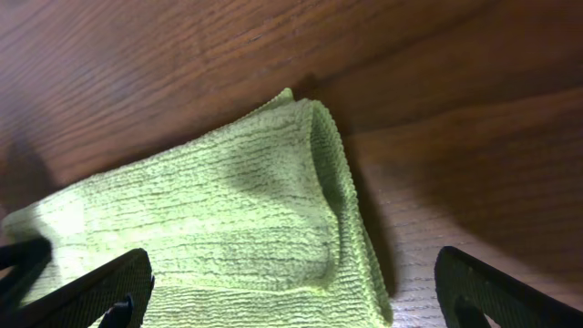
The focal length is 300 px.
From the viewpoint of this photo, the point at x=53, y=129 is 9.8 in away.
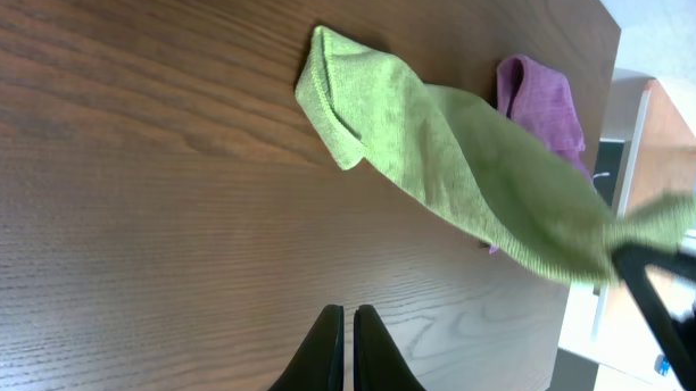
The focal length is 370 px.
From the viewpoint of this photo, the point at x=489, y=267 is 21.5 in away.
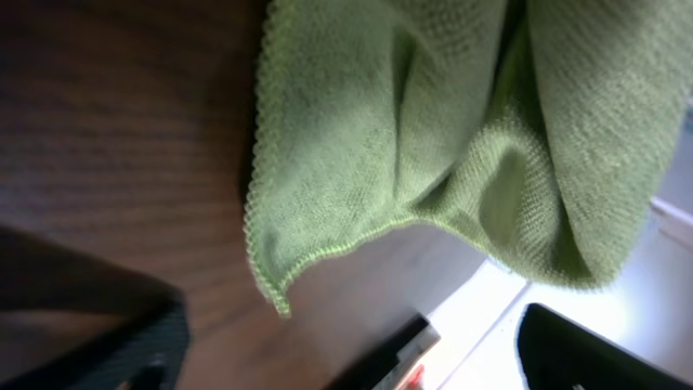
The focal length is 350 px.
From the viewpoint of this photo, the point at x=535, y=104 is 4.0 in away.
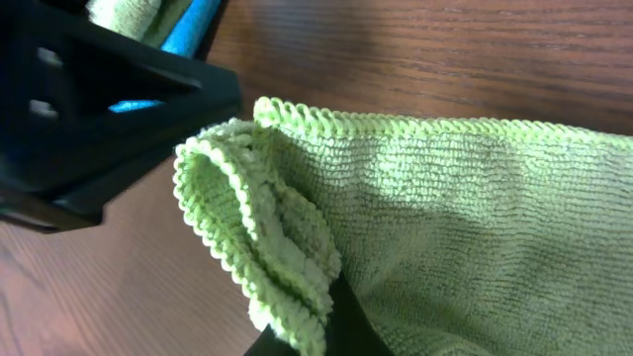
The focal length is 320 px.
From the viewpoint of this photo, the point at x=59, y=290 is 12.4 in away.
